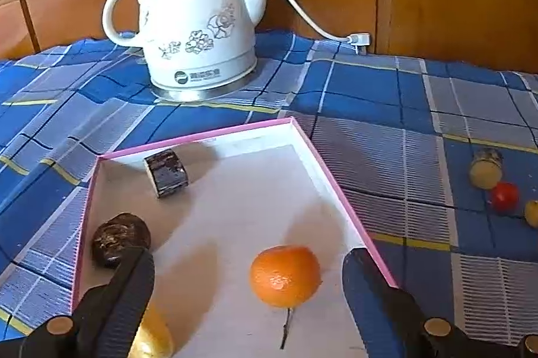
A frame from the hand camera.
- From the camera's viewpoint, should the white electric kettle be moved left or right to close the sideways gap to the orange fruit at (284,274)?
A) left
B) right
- B)
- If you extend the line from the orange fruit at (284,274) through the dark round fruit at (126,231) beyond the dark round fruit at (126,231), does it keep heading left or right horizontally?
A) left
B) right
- A)
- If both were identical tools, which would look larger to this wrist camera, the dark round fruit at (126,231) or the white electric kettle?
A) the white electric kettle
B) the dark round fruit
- B)
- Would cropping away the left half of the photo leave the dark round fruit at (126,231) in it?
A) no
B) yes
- A)
